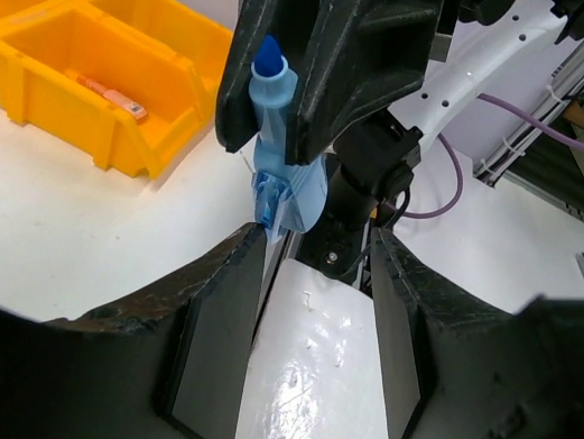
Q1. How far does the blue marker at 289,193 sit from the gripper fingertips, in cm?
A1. 4.2 cm

